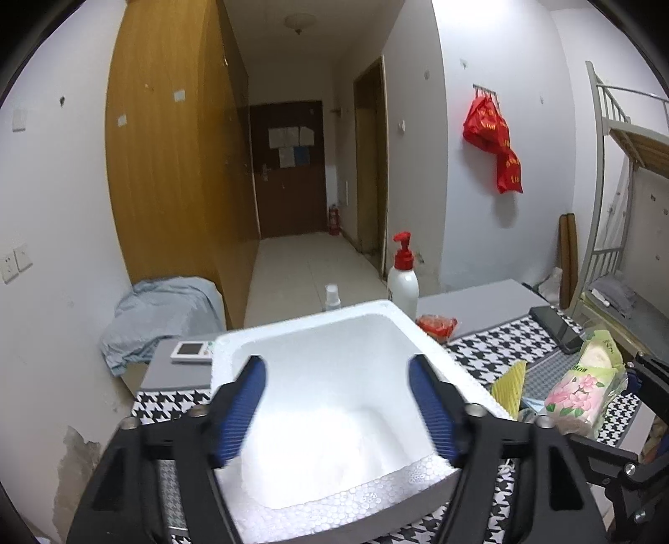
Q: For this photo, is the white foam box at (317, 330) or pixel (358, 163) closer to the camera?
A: The white foam box at (317, 330) is the nearer one.
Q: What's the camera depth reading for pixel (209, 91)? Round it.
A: The camera is 40 in from pixel (209, 91).
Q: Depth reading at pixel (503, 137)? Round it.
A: 40 in from the camera.
